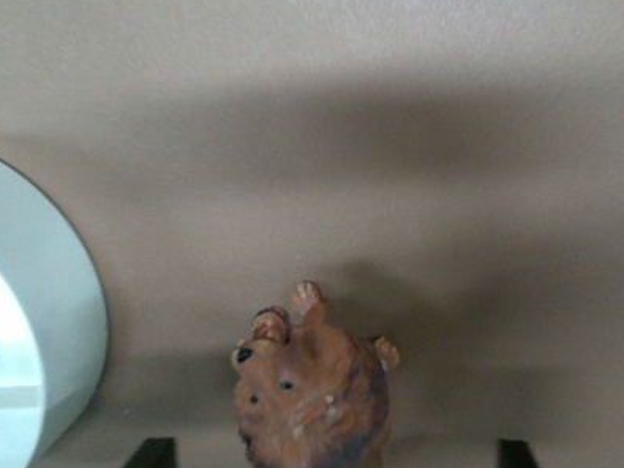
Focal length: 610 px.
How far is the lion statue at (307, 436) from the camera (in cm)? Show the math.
Actual span ≈ 3.2 cm
Opposite edges: (237, 430), (385, 443)
Span in pixels = √((385 - 237)² + (443 - 430)²) = 149 px
Depth = focal length × actual span / span in pixels = 610 × 3.2 / 149 = 13.1 cm
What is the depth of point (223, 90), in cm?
17.4
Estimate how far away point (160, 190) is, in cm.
18.4
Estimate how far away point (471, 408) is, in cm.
20.0
